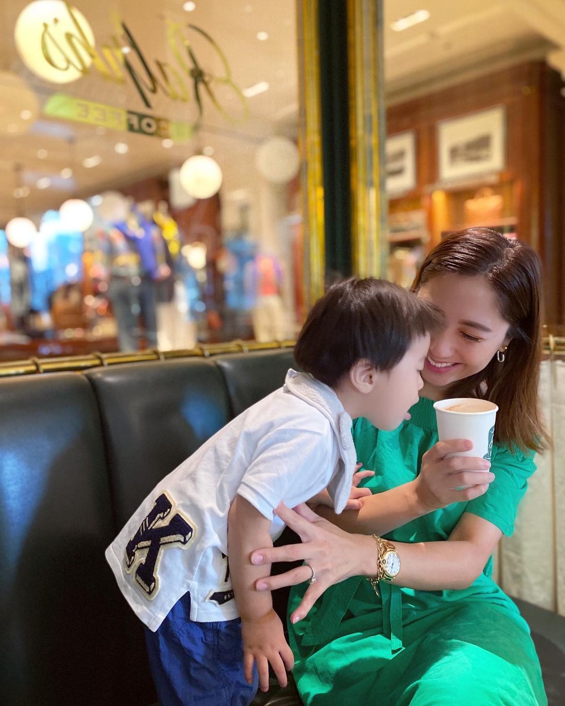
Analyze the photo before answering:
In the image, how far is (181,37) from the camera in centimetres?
208

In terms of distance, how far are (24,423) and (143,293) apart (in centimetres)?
679

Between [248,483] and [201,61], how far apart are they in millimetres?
1844

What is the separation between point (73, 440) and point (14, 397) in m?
0.14

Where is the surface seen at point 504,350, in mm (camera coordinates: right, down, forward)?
(467, -5, 1203)

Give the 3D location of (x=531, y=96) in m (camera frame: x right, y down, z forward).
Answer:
(2.23, -2.29, 5.12)

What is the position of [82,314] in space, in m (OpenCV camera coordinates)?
(-3.29, -0.64, 9.41)

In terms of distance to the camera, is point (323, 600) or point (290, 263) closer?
point (323, 600)

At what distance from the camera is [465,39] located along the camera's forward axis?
4.71 meters

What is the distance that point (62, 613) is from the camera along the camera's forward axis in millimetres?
1118

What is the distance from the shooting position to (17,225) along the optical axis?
925cm

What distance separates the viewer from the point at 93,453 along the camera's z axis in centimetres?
120

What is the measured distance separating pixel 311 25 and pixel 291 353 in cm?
129

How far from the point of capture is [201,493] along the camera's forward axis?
93 centimetres

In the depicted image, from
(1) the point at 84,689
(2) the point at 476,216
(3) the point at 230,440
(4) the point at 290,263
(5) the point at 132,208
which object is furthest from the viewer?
(5) the point at 132,208

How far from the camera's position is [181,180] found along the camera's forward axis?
7.45 meters

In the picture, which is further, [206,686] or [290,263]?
[290,263]

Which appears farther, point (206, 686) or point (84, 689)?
point (84, 689)

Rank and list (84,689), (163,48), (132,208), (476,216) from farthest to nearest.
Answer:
(132,208)
(476,216)
(163,48)
(84,689)

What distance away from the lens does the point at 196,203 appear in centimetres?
935

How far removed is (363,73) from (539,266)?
4.37 ft

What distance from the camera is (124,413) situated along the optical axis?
1.25 m

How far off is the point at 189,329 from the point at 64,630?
6.63 metres
